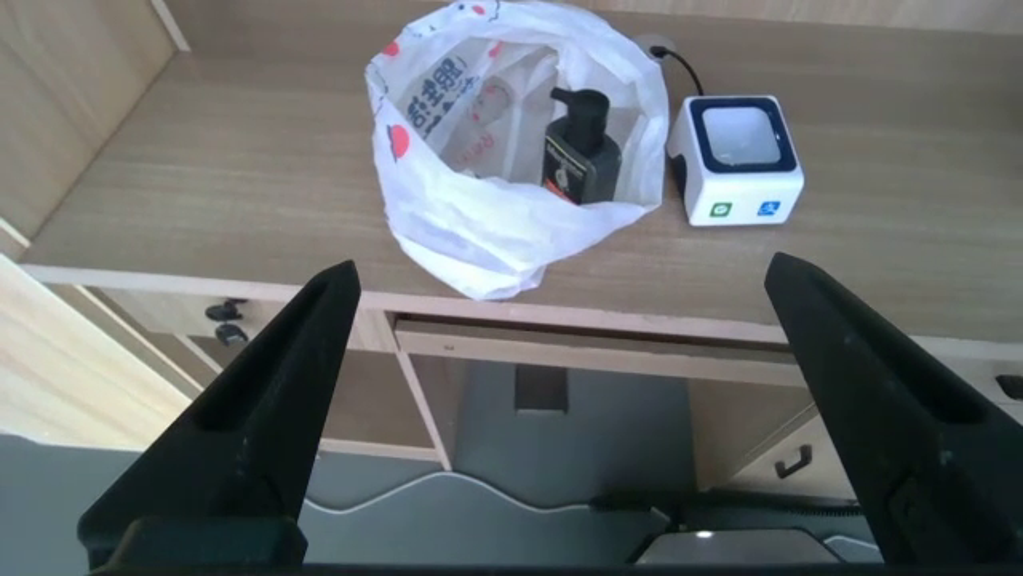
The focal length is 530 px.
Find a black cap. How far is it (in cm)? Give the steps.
Position in the image: (587, 103)
Opposite edges: (580, 92), (580, 151)
Size in the image = 151 - 92 = 59 px
Real size: about 4.3 cm
Distance from the camera = focal length * real size / size in the image = 530 * 4.3 / 59 = 38.6 cm
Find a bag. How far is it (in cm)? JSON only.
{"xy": [464, 77], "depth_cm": 55.1}
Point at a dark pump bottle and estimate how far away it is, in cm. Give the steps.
Position in the image: (581, 149)
Opposite edges: (545, 143), (618, 150)
Size in the image = sqrt((618 - 545)^2 + (150 - 143)^2) = 73 px
Real size: about 6.1 cm
Distance from the camera = focal length * real size / size in the image = 530 * 6.1 / 73 = 44.3 cm
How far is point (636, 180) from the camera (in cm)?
47.7
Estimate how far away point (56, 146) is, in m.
0.491
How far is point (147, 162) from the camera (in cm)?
52.8
